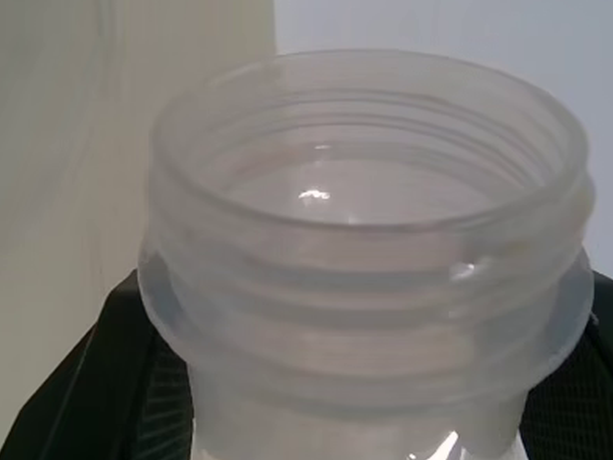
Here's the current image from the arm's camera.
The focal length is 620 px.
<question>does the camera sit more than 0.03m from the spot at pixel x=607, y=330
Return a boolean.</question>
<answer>true</answer>
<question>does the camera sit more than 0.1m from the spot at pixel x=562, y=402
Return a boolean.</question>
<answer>false</answer>
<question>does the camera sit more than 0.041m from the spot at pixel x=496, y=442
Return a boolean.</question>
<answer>true</answer>
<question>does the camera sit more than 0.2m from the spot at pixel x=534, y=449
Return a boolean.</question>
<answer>false</answer>
